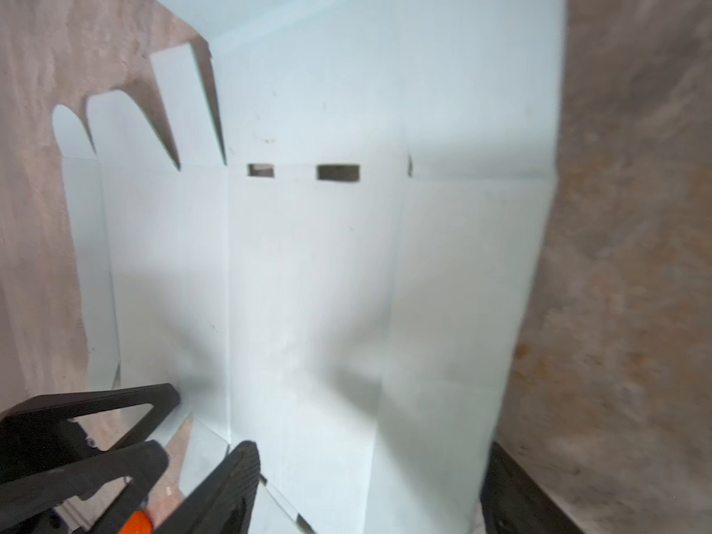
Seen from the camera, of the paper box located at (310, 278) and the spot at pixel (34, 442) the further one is the spot at pixel (34, 442).
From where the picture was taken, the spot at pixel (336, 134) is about 10 centimetres away.
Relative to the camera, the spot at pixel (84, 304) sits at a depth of 27 centimetres.
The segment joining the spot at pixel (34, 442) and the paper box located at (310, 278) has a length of 19 centimetres.
